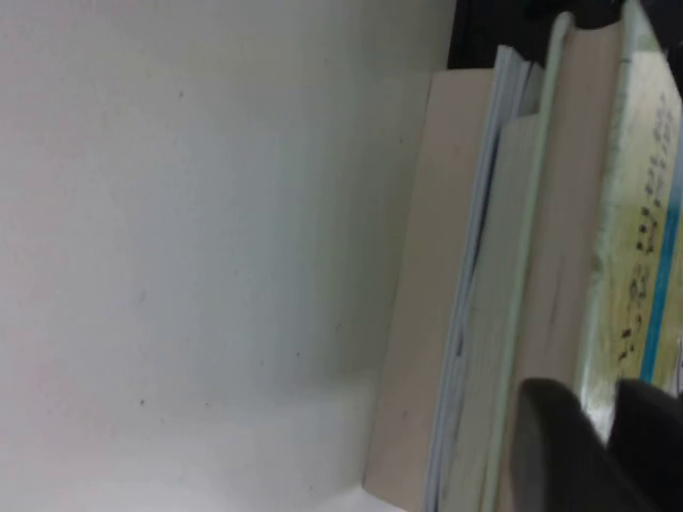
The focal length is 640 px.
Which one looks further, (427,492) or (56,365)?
(427,492)

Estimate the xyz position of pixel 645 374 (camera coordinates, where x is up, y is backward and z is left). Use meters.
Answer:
(-0.046, -0.271, -0.128)

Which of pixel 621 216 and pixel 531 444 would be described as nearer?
pixel 531 444

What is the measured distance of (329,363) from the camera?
25.4cm

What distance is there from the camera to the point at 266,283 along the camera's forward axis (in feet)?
0.716

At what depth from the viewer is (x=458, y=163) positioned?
0.902 feet

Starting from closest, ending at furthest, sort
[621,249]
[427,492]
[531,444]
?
[531,444] → [621,249] → [427,492]

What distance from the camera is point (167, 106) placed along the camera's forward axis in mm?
178

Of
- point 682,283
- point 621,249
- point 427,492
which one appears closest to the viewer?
point 621,249

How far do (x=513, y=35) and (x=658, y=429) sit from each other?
0.241 m

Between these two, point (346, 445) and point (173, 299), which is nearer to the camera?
point (173, 299)

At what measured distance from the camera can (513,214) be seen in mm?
229

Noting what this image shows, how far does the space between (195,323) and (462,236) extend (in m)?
0.123

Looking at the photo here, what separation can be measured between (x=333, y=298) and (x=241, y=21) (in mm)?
106

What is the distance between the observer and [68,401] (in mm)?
162

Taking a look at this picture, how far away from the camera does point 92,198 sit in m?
0.162

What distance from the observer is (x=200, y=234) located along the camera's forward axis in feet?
0.629

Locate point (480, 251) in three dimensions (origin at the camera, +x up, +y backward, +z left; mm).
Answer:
(5, -248, -55)

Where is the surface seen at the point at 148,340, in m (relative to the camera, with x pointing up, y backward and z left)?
(-0.021, -0.180, 0.053)

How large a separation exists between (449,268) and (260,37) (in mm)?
121

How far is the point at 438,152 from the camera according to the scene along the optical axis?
0.928 ft

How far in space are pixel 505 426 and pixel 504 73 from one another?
5.69 inches

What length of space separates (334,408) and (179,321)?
9.4cm
